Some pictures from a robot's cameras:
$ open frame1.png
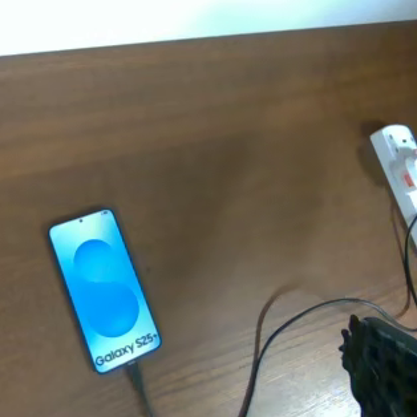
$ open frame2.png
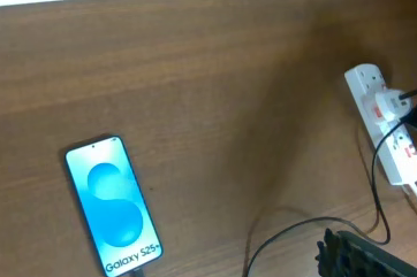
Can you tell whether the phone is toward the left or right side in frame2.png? left
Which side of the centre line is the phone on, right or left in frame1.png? left
